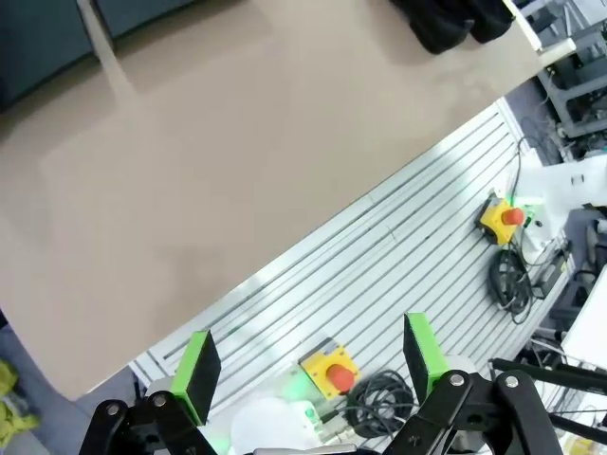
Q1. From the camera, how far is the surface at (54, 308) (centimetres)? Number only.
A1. 35

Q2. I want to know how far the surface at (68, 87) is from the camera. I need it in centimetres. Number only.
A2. 36

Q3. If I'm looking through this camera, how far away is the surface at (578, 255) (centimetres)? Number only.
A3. 200

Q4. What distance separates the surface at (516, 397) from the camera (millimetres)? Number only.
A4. 81

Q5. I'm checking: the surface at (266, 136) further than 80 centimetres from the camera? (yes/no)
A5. No.

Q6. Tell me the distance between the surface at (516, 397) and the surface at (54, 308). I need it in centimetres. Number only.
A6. 47

